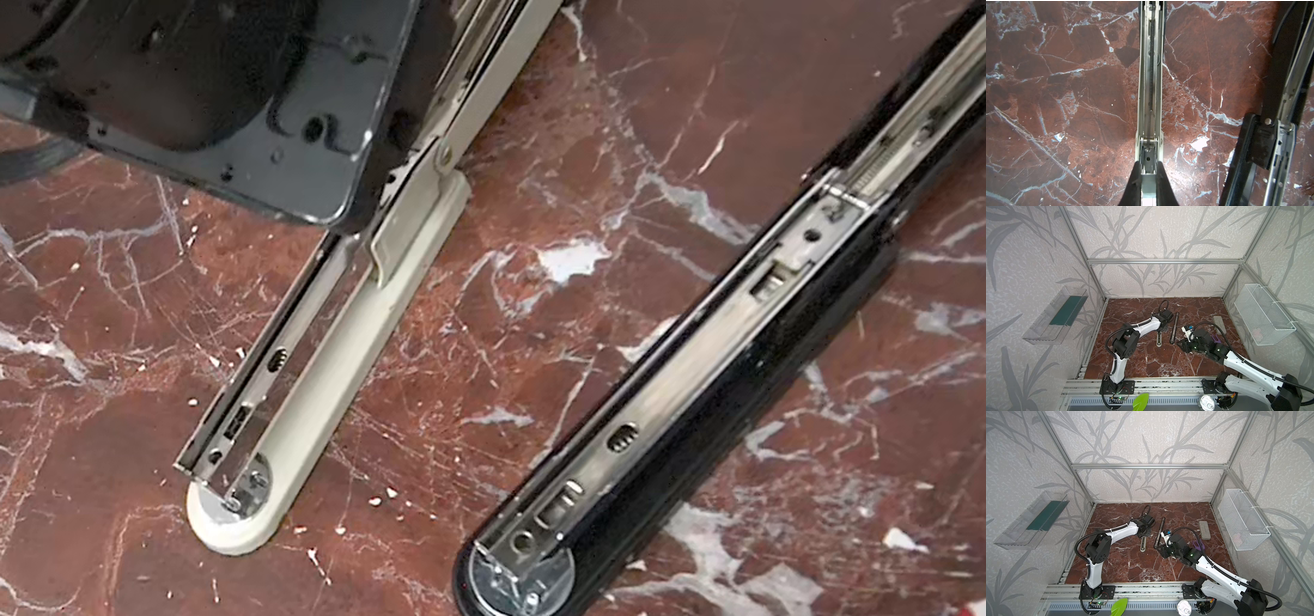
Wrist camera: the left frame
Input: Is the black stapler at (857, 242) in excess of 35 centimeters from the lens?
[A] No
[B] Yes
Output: A
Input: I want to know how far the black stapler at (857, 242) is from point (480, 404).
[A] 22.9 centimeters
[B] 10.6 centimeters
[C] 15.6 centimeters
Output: B
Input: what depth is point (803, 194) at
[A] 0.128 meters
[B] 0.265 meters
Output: B
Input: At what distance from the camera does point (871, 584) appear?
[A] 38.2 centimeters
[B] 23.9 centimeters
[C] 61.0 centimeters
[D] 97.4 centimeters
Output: B
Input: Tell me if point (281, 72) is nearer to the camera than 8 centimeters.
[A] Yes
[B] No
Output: B
